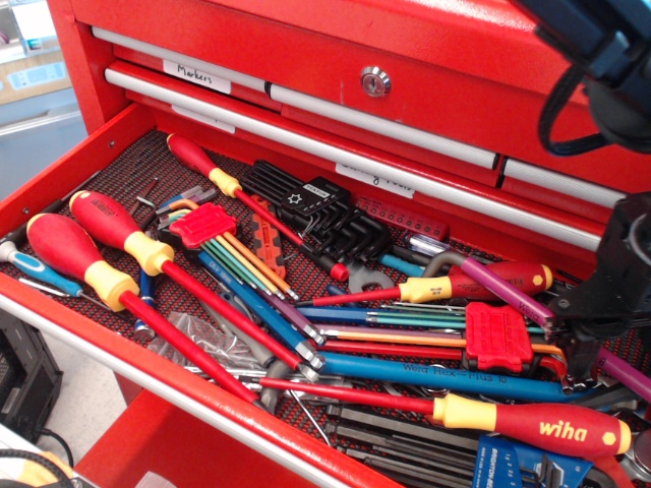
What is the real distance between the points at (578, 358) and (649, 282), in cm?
6.4
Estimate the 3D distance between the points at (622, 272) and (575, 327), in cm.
3.8
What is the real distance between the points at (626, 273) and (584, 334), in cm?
3.9
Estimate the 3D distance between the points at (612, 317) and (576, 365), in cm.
4.1
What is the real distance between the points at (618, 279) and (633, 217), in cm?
3.9
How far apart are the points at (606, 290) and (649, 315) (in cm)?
2.4
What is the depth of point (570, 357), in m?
0.347
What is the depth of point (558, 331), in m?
0.340
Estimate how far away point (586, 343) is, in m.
0.332
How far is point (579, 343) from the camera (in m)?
0.333
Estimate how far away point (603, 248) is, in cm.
34.2
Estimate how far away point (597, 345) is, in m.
0.335
